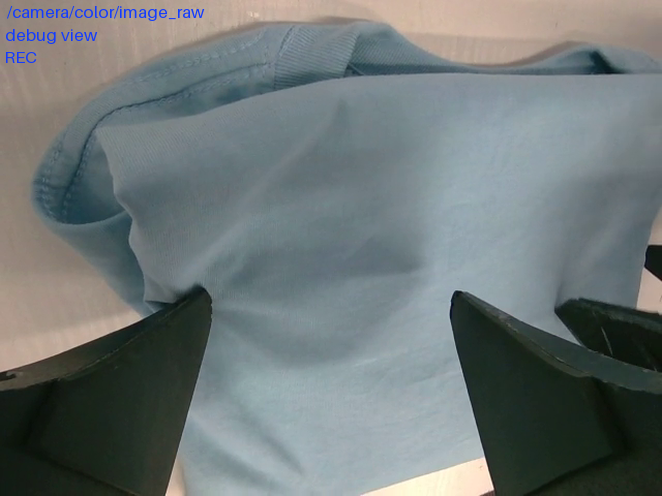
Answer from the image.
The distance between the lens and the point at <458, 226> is 0.160 metres.
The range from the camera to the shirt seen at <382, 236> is 0.150 metres.
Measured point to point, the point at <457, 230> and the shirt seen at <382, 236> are 0.033 metres apart.
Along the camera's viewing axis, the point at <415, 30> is 0.141 metres out.
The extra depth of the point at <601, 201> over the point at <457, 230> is 0.025 metres.
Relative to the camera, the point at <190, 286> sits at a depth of 0.128 metres.
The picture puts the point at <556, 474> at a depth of 0.079 metres.
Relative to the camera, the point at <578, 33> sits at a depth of 0.165 metres.
